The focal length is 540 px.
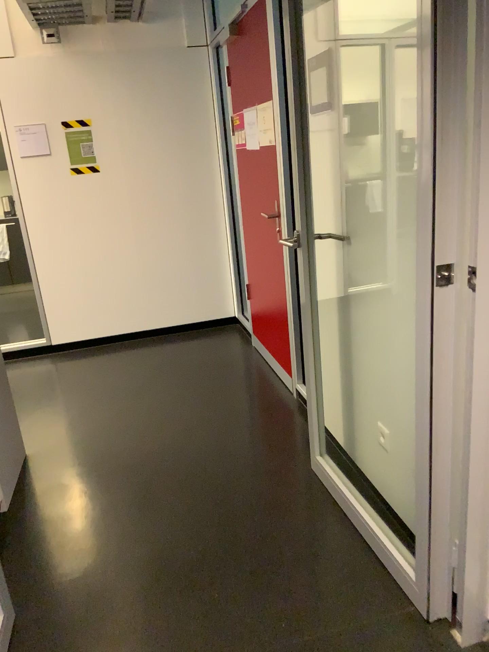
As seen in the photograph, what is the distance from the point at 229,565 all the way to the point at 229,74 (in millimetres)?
2766

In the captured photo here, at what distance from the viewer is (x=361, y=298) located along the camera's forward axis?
2.03m

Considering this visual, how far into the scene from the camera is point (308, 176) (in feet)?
6.84

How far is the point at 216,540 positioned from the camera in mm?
2037

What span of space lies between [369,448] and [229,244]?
2565 millimetres

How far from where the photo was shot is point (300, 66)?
76.1 inches

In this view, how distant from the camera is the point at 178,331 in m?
4.49

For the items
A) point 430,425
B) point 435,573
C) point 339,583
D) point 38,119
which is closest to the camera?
point 430,425

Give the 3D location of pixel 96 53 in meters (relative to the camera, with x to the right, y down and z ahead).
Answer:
(-1.04, -1.88, 3.83)

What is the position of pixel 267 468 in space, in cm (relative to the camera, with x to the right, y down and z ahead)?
(11, 68, 248)

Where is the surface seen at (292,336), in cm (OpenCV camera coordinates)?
(27, 10, 298)

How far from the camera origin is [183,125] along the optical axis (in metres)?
4.10

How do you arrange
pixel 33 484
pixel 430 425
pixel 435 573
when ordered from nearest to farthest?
pixel 430 425, pixel 435 573, pixel 33 484

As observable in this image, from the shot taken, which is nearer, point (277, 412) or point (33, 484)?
point (33, 484)

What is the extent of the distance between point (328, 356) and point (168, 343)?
2051 millimetres

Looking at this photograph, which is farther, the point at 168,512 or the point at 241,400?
the point at 241,400

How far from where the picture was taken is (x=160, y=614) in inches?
68.2

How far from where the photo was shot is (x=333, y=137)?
6.69 feet

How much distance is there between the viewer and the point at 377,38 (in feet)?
5.25

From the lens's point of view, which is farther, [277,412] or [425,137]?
[277,412]

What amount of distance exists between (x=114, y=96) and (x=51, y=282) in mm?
1461

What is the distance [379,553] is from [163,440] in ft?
4.32

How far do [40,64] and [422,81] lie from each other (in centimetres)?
339
